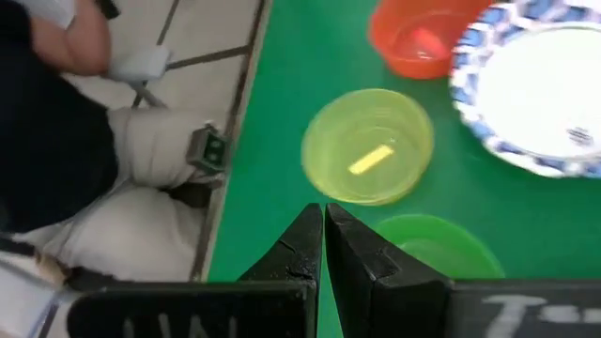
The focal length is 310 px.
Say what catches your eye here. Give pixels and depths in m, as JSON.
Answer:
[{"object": "green bowl", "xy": [432, 246], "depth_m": 0.276}]

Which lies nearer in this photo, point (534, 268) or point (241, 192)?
point (534, 268)

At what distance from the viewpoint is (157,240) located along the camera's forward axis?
27.59 inches

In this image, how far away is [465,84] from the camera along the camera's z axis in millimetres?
265

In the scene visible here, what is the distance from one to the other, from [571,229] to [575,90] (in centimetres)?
12.0

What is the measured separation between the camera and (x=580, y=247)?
0.757ft

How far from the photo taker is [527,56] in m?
0.283

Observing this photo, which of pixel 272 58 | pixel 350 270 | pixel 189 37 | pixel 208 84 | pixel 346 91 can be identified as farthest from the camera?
pixel 189 37

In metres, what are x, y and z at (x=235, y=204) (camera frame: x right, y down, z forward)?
(-0.079, 0.044, 0.382)

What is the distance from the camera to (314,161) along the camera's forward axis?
32.1 cm

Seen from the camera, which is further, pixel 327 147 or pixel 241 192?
pixel 241 192

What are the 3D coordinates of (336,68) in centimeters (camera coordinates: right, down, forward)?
(4.8, -12.9, 39.4)

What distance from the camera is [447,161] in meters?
0.295

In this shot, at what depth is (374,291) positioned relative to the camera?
6.2 centimetres

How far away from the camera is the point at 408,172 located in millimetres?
306

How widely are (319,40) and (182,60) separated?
182.2cm

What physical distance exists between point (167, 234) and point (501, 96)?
0.693 meters

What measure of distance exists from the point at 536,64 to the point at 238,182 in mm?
335
